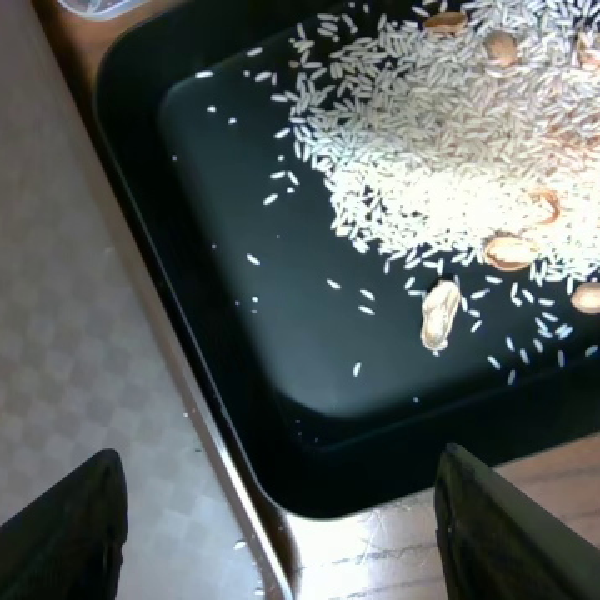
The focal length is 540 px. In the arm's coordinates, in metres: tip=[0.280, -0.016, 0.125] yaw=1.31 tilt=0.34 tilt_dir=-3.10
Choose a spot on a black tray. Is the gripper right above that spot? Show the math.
Black tray: at (344, 434)
Where the gripper would land: (304, 347)
Error right in the image: about 0.017 m
Error up in the image: about -0.037 m
Image right, in the arm's axes = (cos(yaw), sin(yaw)) = (cos(1.31), sin(1.31)) = (0.258, 0.966)
Image up, in the arm's axes = (-sin(yaw), cos(yaw)) = (-0.966, 0.258)
Move = error right * image right + error up * image up = 0.017 * (0.258, 0.966) + (-0.037) * (-0.966, 0.258) = (0.040, 0.007) m
New position = tip + move = (0.280, -0.016) + (0.040, 0.007) = (0.320, -0.009) m
Length of the move = sqrt(0.040^2 + 0.007^2) = 0.041 m
Lined up (within 0.02 m)? 0.041 >= 0.02, so no
